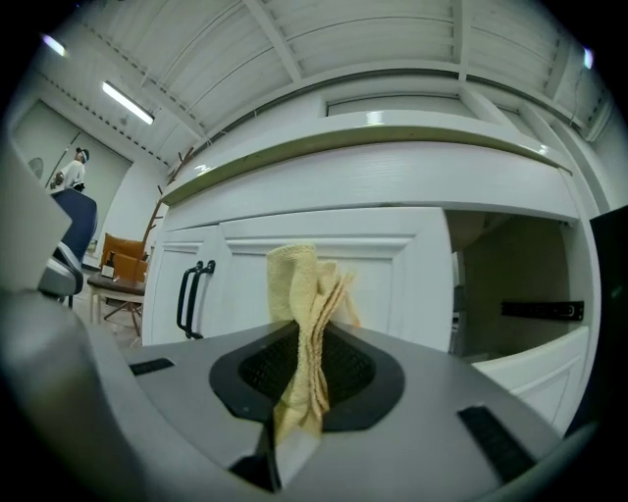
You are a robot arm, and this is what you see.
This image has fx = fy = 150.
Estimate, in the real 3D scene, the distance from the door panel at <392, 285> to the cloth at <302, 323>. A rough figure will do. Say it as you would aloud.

eight centimetres

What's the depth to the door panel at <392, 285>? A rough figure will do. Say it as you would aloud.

eleven centimetres

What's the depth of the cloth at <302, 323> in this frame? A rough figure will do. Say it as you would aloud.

ten centimetres

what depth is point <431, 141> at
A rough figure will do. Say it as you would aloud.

thirteen centimetres

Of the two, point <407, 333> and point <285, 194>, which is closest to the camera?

point <407, 333>

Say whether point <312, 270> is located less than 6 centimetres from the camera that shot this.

no

